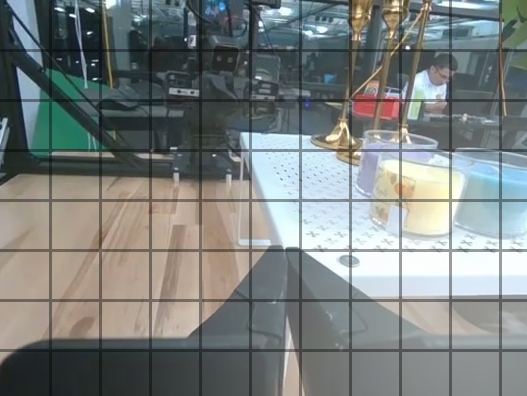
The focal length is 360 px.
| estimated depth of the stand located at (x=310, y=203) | 23.9 centimetres |
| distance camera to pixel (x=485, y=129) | 302.0 centimetres |
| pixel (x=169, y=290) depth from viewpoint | 39.2 centimetres |
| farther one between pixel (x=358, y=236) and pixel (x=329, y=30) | pixel (x=329, y=30) |
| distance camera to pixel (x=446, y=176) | 18.8 centimetres |
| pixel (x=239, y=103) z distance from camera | 56.6 centimetres |
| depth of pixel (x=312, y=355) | 7.6 centimetres |
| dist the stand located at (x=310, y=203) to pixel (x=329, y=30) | 380.3 centimetres |
